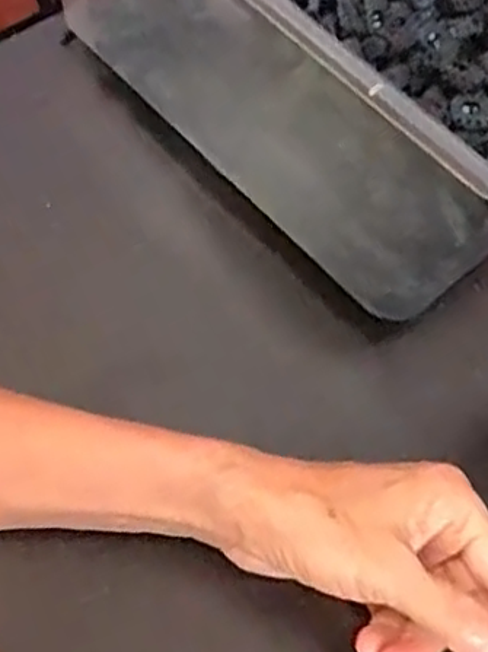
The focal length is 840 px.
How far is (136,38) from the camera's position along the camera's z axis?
17.48 inches

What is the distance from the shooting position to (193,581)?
38.0cm

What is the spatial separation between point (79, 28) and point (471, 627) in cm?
36.0

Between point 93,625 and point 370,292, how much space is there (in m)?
0.198

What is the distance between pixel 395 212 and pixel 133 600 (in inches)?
8.31

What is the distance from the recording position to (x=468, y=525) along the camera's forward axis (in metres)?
0.321

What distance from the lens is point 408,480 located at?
1.046ft

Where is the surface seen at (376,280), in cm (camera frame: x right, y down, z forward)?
(6.0, -2.2, 40.1)

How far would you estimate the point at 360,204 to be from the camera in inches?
15.82

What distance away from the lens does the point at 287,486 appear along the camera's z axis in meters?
0.312

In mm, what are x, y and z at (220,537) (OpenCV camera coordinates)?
(-10, 80, 320)

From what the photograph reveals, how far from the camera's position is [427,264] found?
0.392 meters

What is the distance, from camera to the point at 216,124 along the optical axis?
1.426ft

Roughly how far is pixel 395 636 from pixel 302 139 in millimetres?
222

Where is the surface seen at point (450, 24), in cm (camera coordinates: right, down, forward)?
(9.8, -14.7, 41.9)

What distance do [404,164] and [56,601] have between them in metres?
0.248

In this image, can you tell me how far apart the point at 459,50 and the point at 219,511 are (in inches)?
9.85

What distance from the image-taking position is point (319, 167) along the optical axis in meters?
0.407
